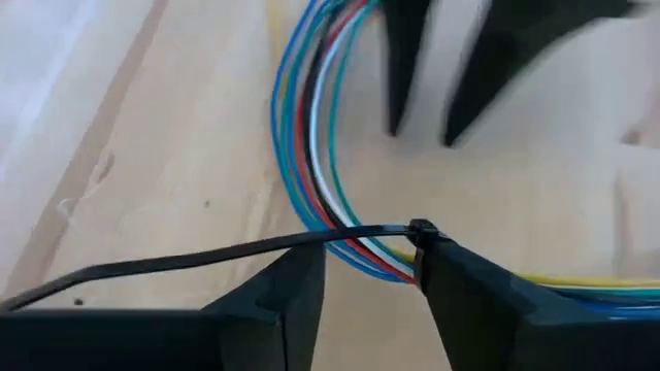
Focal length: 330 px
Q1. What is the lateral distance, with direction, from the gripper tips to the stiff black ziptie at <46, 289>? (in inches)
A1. left by 5.4 inches

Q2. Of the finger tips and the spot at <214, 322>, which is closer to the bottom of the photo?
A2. the spot at <214, 322>

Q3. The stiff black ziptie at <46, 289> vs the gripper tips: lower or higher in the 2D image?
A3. lower

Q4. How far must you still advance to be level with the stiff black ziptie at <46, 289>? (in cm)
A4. 2.7 centimeters

